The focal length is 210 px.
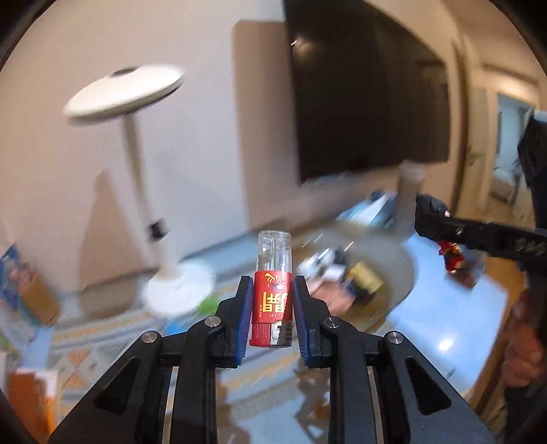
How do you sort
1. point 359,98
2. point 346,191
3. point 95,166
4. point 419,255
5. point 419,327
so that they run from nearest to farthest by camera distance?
point 419,327 < point 95,166 < point 359,98 < point 419,255 < point 346,191

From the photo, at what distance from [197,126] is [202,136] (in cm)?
2.4

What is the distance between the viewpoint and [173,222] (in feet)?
1.421

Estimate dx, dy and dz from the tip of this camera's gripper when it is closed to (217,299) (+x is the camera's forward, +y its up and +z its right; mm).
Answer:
(235, -97, -100)

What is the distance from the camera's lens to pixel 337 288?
0.353m

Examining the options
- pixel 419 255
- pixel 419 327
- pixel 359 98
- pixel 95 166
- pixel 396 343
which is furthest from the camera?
pixel 419 255

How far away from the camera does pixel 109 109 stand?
13.1 cm

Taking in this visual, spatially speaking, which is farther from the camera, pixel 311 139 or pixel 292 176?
pixel 292 176

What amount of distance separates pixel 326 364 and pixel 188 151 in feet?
1.410

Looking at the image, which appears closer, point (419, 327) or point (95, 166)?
point (419, 327)

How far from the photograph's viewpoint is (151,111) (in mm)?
315

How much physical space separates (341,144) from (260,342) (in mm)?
439

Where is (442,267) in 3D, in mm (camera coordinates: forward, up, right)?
(377, -94, 412)

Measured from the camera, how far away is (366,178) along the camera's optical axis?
0.655 meters

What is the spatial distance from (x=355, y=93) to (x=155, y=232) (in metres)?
0.524

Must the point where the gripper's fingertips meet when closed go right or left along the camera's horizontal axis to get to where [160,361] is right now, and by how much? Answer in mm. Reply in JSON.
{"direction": "left", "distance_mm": 40}

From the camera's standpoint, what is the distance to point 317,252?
454 millimetres

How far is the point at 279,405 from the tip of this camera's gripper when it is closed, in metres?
0.204

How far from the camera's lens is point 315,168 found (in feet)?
1.380

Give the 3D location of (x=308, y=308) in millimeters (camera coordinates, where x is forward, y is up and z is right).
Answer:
(92, -37, 17)

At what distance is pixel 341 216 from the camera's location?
0.526 meters

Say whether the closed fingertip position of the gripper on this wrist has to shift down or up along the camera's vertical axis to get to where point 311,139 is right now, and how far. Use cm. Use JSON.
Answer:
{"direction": "up", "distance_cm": 21.4}

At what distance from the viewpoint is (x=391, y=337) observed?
2.45 inches

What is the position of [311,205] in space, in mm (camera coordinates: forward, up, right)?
(592, 65, 114)

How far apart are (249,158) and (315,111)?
179 millimetres

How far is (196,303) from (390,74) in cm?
74.2

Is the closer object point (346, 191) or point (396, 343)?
point (396, 343)
